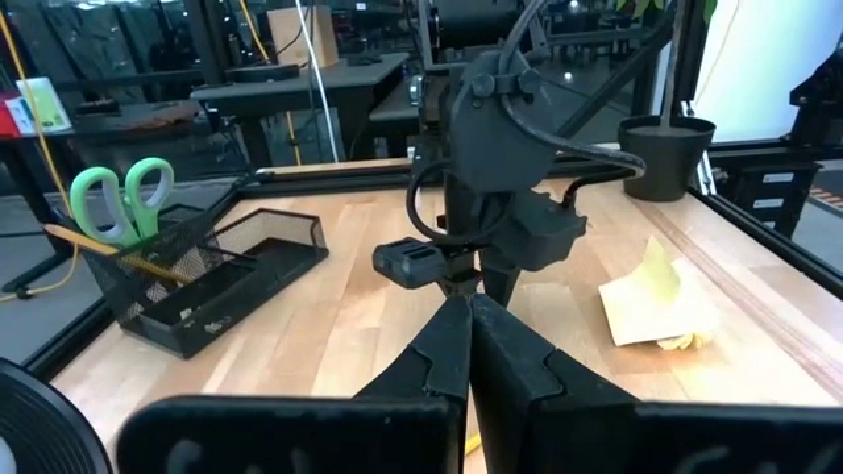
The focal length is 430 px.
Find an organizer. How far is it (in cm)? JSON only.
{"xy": [186, 282], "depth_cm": 44.4}
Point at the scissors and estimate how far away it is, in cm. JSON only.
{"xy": [121, 236], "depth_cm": 36.1}
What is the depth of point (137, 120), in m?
1.971
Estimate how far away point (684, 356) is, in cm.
33.9
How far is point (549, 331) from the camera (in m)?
0.379
